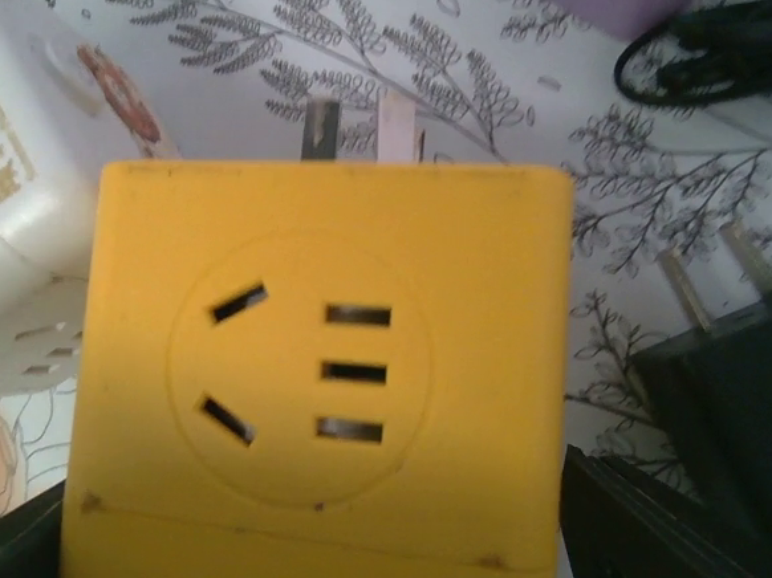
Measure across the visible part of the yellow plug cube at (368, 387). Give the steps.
Physical span: about 5.6 cm
Edges: (79, 382), (561, 391)
Apparent span = sqrt((561 - 79)^2 + (391 - 382)^2) = 482 px
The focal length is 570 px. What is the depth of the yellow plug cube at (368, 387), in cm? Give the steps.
Depth = focal length * physical span / apparent span = 570 * 5.6 / 482 = 6.6 cm
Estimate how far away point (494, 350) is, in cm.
6.0
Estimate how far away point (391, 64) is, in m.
0.128
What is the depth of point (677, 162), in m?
0.114
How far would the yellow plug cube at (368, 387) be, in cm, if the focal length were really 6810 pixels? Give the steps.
Depth = focal length * physical span / apparent span = 6810 * 5.6 / 482 = 79.1 cm
